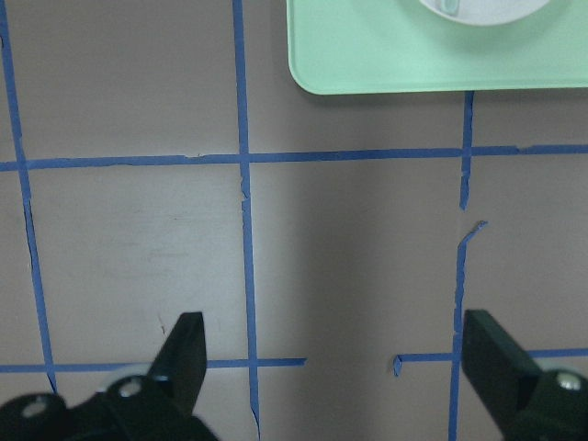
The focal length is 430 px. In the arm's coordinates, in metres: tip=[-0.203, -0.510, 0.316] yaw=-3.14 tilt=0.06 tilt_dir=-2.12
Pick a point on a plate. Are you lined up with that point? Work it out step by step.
Plate: at (474, 17)
Where the gripper would land: (309, 209)
Gap right in the image: about 0.172 m
Gap up in the image: about 0.198 m
Image right, in the arm's axes = (cos(yaw), sin(yaw)) = (cos(-3.14), sin(-3.14)) = (-1.000, -0.002)
Image up, in the arm's axes = (-sin(yaw), cos(yaw)) = (0.002, -1.000)
Move = gap right * image right + gap up * image up = 0.172 * (-1.000, -0.002) + 0.198 * (0.002, -1.000) = (-0.172, -0.198) m
Goal = tip + move = (-0.203, -0.510) + (-0.172, -0.198) = (-0.375, -0.708) m
Length of the move = sqrt((-0.172)^2 + (-0.198)^2) = 0.262 m
Lined up (within 0.02 m)? 0.262 >= 0.02, so no
